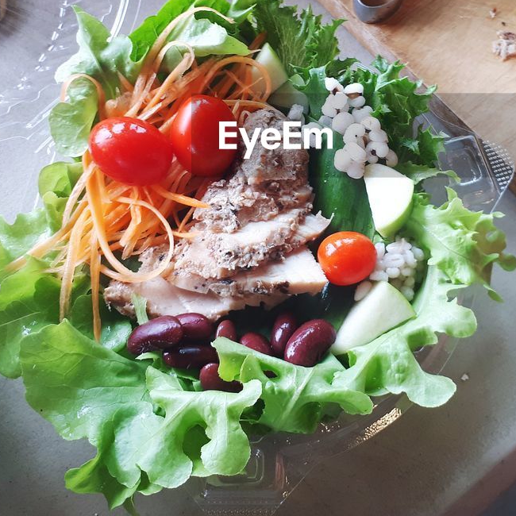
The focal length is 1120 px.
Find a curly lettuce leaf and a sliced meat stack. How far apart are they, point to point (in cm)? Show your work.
Curly lettuce leaf: pixel (130, 415), depth ≈ 38.4 cm
Sliced meat stack: pixel (238, 240), depth ≈ 41.1 cm
Offset across the image ≈ 6.7 cm
Depth offset = 41.1 - 38.4 = 2.7 cm
Distance = √(offset across the image² + depth offset²) = √(6.7² + 2.7²) = 7.2 cm
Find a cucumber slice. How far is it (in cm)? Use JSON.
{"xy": [372, 317], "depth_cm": 39.8}
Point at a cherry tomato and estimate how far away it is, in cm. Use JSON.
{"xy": [130, 150], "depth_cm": 40.8}
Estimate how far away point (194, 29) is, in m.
0.426
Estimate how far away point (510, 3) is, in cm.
50.9
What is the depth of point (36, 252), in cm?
40.9
